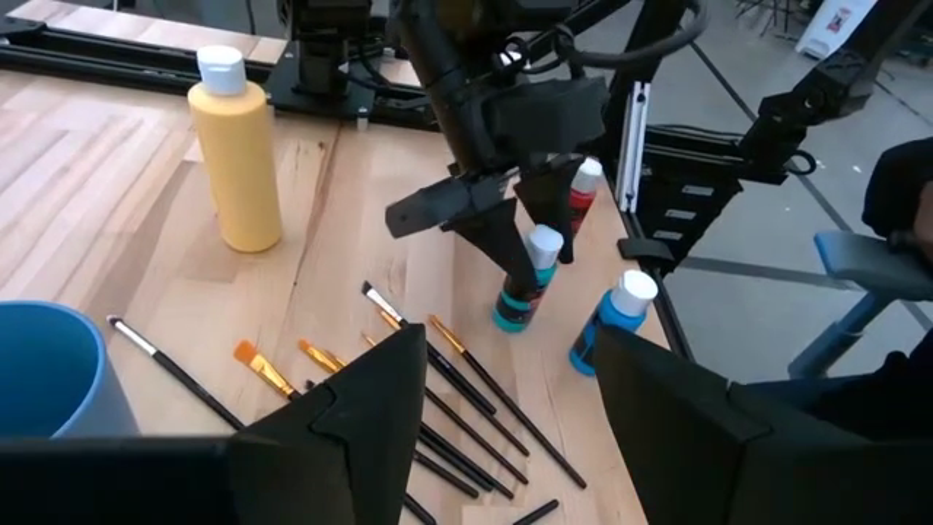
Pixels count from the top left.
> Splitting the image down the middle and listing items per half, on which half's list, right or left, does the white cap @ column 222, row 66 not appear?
right
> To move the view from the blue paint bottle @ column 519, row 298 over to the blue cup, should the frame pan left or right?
left
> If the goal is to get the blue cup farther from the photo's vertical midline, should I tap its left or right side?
right
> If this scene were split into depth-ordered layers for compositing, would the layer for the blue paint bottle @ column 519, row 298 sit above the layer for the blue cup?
no
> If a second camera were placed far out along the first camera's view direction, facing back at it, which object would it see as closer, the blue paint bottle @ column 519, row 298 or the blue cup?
the blue paint bottle
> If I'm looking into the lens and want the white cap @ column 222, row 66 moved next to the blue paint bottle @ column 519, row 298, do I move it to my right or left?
left
